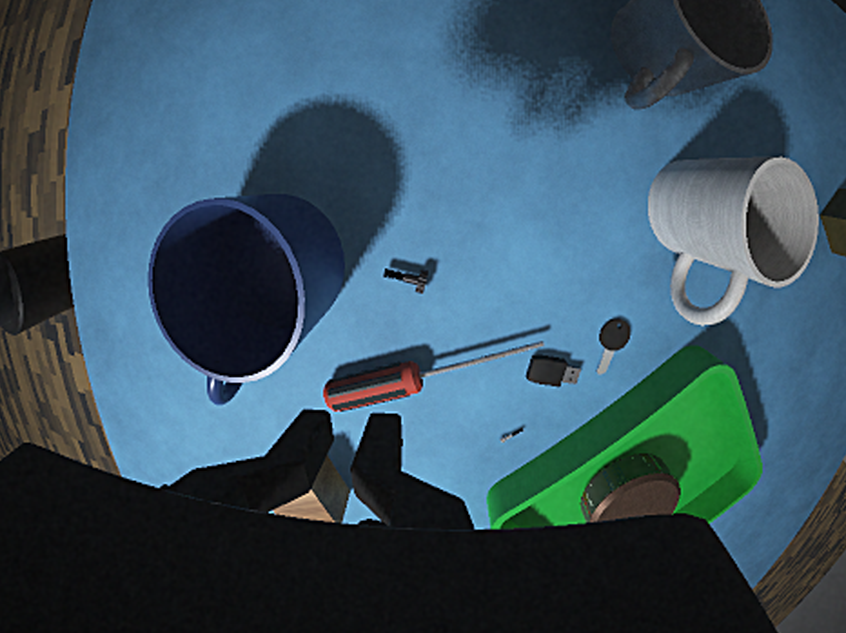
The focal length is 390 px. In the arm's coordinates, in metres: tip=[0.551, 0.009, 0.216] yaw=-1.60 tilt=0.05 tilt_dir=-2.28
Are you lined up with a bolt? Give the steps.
Bolt: pixel (409, 278)
Where the gripper would land: (400, 290)
Offset right in the image ≈ 0.007 m
Offset up in the image ≈ 0.010 m
Image right, in the arm's axes = (cos(yaw), sin(yaw)) = (cos(-1.60), sin(-1.60)) = (-0.029, -1.000)
Image up, in the arm's axes = (-sin(yaw), cos(yaw)) = (1.000, -0.029)
Move = offset right × image right + offset up × image up = 0.007 × (-0.029, -1.000) + 0.010 × (1.000, -0.029) = (0.010, -0.007) m
New position = tip + move = (0.551, 0.009) + (0.010, -0.007) = (0.561, 0.002) m
Length of the move = √(0.010² + (-0.007)²) = 0.012 m
Lined up (within 0.02 m)? 0.012 < 0.02, so yes
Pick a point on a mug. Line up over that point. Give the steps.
Mug: pixel (244, 283)
Where the gripper would land: (400, 290)
Offset right in the image ≈ -0.105 m
Offset up in the image ≈ 0.008 m
Image right, in the arm's axes = (cos(yaw), sin(yaw)) = (cos(-1.60), sin(-1.60)) = (-0.029, -1.000)
Image up, in the arm's axes = (-sin(yaw), cos(yaw)) = (1.000, -0.029)
Move = offset right × image right + offset up × image up = -0.105 × (-0.029, -1.000) + 0.008 × (1.000, -0.029) = (0.011, 0.105) m
New position = tip + move = (0.551, 0.009) + (0.011, 0.105) = (0.562, 0.114) m
Length of the move = √(0.011² + 0.105²) = 0.106 m
Already lined up (within 0.02 m)? 0.106 ≥ 0.02, so no
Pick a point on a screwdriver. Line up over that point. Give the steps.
Screwdriver: pixel (393, 381)
Where the gripper would land: (400, 290)
Offset right in the image ≈ -0.004 m
Offset up in the image ≈ -0.052 m
Image right, in the arm's axes = (cos(yaw), sin(yaw)) = (cos(-1.60), sin(-1.60)) = (-0.029, -1.000)
Image up, in the arm's axes = (-sin(yaw), cos(yaw)) = (1.000, -0.029)
Move = offset right × image right + offset up × image up = -0.004 × (-0.029, -1.000) + (-0.052) × (1.000, -0.029) = (-0.052, 0.006) m
New position = tip + move = (0.551, 0.009) + (-0.052, 0.006) = (0.499, 0.015) m
Length of the move = √((-0.052)² + 0.006²) = 0.052 m
Already lined up (within 0.02 m)? 0.052 ≥ 0.02, so no
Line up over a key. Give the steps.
Key: pixel (612, 341)
Where the gripper would land: (400, 290)
Offset right in the image ≈ 0.144 m
Offset up in the image ≈ -0.035 m
Image right, in the arm's axes = (cos(yaw), sin(yaw)) = (cos(-1.60), sin(-1.60)) = (-0.029, -1.000)
Image up, in the arm's axes = (-sin(yaw), cos(yaw)) = (1.000, -0.029)
Move = offset right × image right + offset up × image up = 0.144 × (-0.029, -1.000) + (-0.035) × (1.000, -0.029) = (-0.039, -0.143) m
New position = tip + move = (0.551, 0.009) + (-0.039, -0.143) = (0.512, -0.134) m
Length of the move = √((-0.039)² + (-0.143)²) = 0.148 m
Already lined up (within 0.02 m)? 0.148 ≥ 0.02, so no
